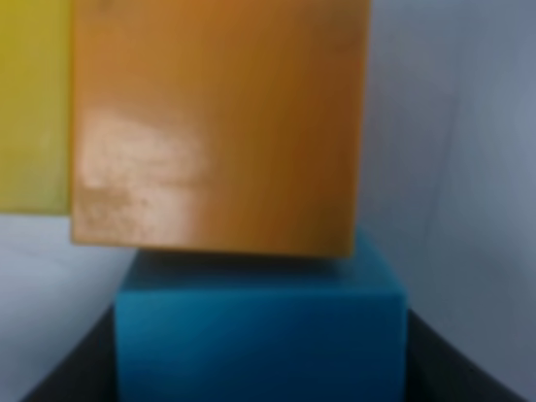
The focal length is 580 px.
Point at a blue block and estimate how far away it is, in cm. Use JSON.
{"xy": [259, 340], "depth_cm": 9.3}
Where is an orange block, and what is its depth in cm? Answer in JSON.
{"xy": [217, 106], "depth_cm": 8.9}
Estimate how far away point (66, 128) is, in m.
0.092
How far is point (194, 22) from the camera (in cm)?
8.7
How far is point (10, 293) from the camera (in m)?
0.126
